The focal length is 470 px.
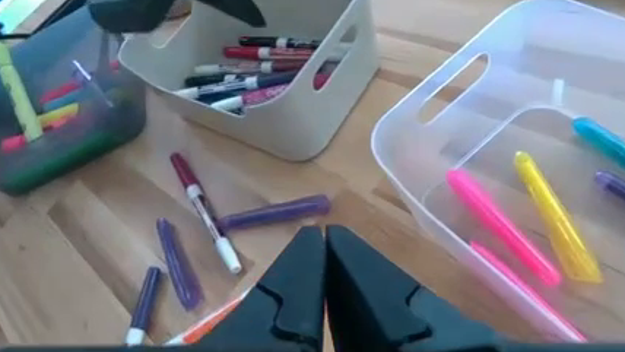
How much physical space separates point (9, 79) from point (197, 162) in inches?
9.36

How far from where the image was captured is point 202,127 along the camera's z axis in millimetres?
432

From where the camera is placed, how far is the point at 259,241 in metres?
0.346

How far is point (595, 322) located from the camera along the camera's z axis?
252mm

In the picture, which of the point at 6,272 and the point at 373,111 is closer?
the point at 373,111

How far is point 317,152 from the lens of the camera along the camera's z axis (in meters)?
0.365

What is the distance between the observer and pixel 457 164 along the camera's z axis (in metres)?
0.325

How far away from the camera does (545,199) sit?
0.282 meters

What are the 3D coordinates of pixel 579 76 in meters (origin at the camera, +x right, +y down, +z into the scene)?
(0.178, -0.067, 0.327)

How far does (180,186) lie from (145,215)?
1.53 inches

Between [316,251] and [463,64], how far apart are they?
0.218 metres

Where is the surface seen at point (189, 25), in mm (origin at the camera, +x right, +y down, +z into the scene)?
(-119, -145, 445)

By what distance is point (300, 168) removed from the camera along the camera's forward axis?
1.208 ft

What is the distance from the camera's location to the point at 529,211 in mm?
293

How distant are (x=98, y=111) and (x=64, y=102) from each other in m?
0.088

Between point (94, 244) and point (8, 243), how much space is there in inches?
4.48

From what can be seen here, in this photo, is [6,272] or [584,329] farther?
[6,272]

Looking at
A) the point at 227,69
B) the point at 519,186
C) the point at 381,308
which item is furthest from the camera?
the point at 227,69

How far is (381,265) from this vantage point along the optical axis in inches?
3.30

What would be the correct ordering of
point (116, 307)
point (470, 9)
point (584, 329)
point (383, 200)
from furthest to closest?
1. point (470, 9)
2. point (116, 307)
3. point (383, 200)
4. point (584, 329)

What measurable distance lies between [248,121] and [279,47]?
12.7 centimetres

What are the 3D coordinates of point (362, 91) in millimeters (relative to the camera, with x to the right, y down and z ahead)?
(40, -69, 387)

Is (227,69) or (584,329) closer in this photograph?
(584,329)
